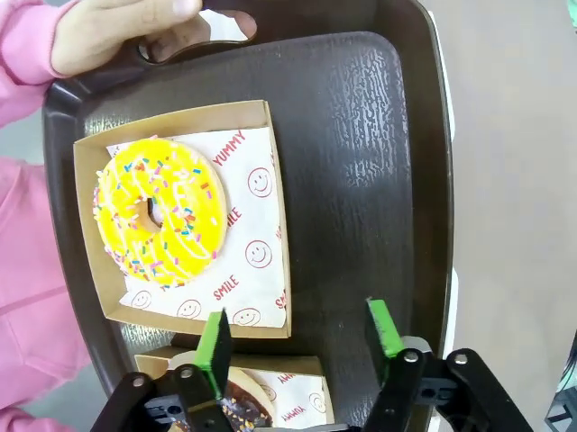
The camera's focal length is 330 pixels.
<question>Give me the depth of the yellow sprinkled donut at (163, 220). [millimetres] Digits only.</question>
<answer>174</answer>
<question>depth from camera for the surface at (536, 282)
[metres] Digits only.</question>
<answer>0.359</answer>
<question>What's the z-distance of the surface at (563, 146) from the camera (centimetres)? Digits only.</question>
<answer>31.7</answer>
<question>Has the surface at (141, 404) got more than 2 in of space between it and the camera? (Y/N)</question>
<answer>Y</answer>
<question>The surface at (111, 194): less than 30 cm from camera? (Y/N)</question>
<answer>Y</answer>
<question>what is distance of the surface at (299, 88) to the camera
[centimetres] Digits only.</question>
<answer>18.5</answer>
